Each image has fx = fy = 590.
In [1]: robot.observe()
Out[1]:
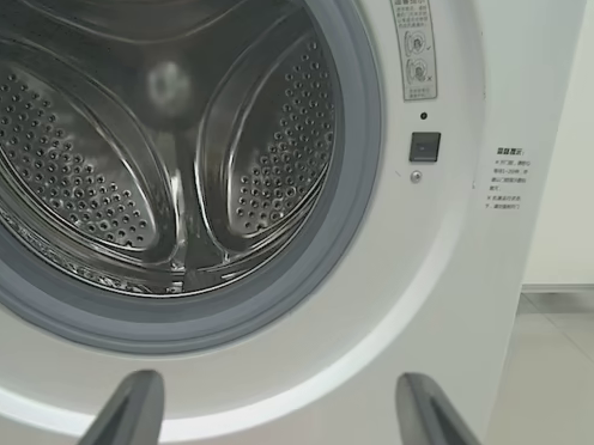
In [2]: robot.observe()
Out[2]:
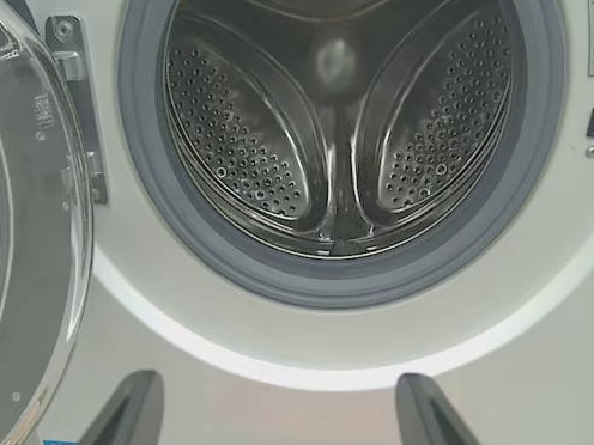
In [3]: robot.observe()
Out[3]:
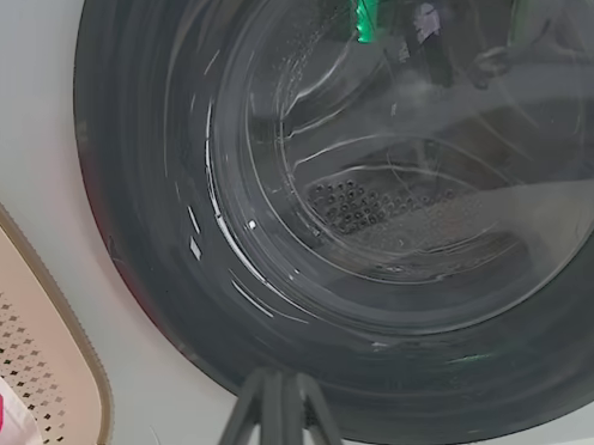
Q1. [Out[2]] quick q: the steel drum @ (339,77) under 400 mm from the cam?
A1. No.

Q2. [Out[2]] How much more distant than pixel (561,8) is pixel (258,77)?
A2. 377 mm.

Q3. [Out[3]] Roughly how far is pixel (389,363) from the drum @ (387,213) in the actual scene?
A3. 123 mm.

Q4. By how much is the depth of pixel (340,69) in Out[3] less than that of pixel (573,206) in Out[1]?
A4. 634 mm.

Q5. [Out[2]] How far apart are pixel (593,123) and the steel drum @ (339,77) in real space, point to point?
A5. 378 mm.

